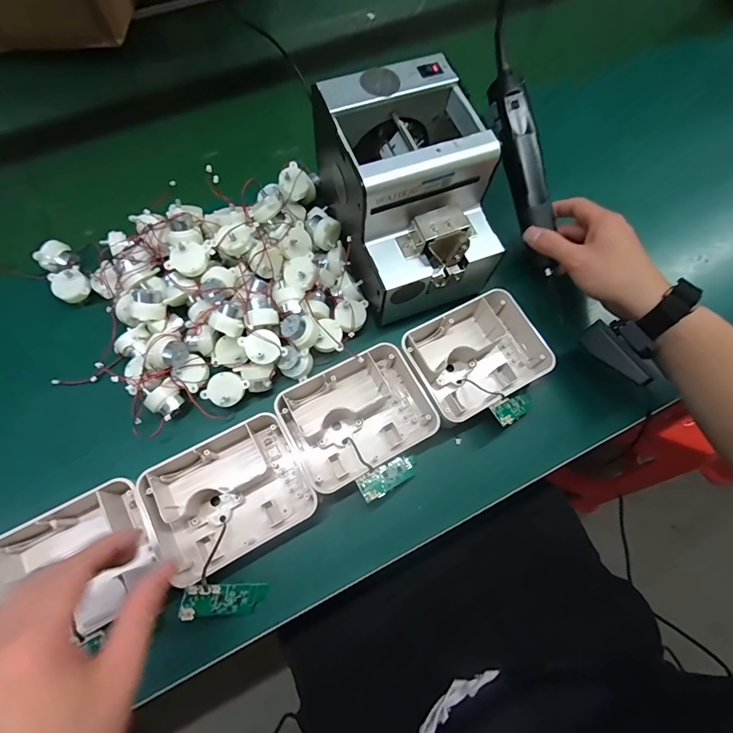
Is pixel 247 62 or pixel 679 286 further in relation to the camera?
pixel 247 62

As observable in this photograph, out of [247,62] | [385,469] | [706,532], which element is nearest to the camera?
[385,469]

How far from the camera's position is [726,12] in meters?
0.660

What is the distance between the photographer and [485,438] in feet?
1.302

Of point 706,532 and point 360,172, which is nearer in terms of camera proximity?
point 360,172

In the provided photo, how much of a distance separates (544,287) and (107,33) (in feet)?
2.191

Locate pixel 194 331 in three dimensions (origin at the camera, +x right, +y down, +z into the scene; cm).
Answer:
(-16.7, -3.4, 39.0)

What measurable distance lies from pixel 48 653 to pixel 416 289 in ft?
1.117

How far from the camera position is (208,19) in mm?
669

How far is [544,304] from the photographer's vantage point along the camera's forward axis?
0.438 m

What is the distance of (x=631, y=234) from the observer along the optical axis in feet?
1.210

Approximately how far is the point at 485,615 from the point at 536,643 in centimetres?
5.3

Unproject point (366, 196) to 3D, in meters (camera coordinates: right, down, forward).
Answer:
(0.000, -0.135, 0.320)

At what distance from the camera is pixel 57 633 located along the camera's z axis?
0.202 meters

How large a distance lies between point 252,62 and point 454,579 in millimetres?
899

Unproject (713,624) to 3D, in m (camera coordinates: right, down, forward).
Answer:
(0.871, 0.647, 1.008)

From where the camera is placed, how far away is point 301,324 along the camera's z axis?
378 millimetres

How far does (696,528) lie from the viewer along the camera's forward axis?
98.5 centimetres

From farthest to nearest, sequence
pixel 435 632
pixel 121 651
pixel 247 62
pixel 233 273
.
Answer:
pixel 247 62 > pixel 435 632 > pixel 233 273 > pixel 121 651

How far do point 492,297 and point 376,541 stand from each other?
273 mm

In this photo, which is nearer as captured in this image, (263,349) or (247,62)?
(263,349)

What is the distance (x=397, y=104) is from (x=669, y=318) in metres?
0.301

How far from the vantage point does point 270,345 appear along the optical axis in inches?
14.36
